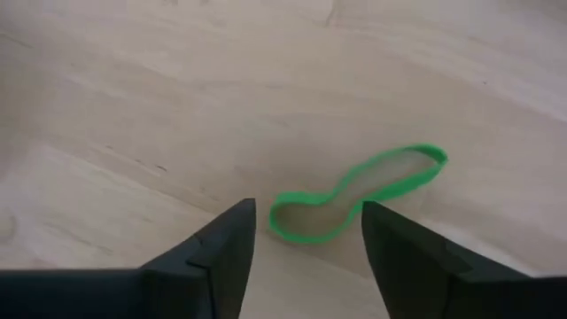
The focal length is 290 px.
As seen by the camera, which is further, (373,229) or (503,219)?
(503,219)

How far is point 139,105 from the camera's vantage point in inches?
4.82

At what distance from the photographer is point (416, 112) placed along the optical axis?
12.2 centimetres

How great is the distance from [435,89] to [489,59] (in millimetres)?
27

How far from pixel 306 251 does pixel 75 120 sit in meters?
0.113

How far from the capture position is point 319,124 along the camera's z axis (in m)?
0.122

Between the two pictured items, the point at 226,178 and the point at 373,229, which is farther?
the point at 226,178

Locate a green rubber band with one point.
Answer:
(354,195)

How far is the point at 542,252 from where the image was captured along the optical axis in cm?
11.9

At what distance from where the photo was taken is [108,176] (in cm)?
12.2

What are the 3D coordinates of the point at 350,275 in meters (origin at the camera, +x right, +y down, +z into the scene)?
(0.028, 0.048, 0.120)

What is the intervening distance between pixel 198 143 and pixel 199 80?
2.7 centimetres

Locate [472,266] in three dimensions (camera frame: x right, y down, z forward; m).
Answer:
(0.040, 0.023, 0.061)

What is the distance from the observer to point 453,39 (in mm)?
123

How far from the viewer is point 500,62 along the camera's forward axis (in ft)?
0.401

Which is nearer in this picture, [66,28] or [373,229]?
[373,229]

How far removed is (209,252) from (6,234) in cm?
11.7

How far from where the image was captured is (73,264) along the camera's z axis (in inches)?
4.75
